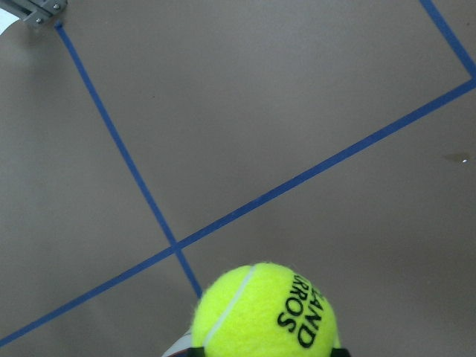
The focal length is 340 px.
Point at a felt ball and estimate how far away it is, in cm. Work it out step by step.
Position in the image: (262, 310)
Edges: (195, 309), (332, 309)
Size in the image = 332 - 195 = 137 px
Real size ~ 6.2 cm
Depth = focal length * real size / size in the image = 340 * 6.2 / 137 = 15.4 cm
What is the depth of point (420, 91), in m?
0.373
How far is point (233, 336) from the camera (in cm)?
13.7
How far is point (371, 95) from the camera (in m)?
0.386
